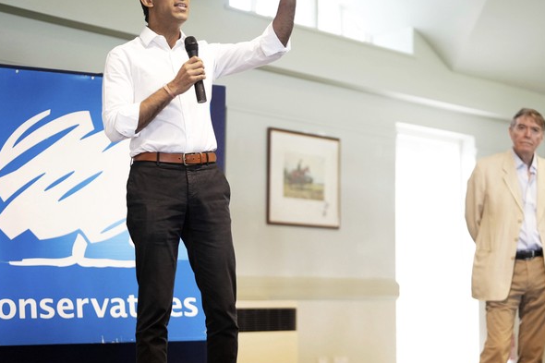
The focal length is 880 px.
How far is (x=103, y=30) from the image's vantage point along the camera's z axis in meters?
4.89

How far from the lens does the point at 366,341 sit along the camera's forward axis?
6.05 meters

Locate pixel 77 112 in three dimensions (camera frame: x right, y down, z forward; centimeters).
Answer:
(-84, -30, 383)

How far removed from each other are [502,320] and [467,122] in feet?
11.0

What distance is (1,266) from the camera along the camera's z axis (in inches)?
141

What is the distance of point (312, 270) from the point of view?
582 centimetres

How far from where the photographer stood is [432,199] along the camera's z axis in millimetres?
6936

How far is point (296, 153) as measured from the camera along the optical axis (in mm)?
5807

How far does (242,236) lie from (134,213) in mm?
2891

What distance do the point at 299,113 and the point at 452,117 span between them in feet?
5.42

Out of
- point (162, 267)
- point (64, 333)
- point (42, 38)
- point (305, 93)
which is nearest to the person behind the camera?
point (162, 267)

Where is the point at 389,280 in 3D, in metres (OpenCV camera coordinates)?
(0.84, 0.71, 6.26)

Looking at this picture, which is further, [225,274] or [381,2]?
[381,2]

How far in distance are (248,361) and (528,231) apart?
192cm

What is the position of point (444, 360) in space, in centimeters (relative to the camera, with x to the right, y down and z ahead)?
(137, 142, 687)

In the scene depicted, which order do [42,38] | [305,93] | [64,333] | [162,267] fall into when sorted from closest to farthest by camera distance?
1. [162,267]
2. [64,333]
3. [42,38]
4. [305,93]

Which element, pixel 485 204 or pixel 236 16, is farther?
pixel 236 16

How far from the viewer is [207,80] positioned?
281cm

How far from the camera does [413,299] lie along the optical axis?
669 cm

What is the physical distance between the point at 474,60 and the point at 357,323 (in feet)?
7.29

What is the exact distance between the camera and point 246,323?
17.0 feet

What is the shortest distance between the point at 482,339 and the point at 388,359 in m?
1.15

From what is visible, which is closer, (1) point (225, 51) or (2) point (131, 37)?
(1) point (225, 51)
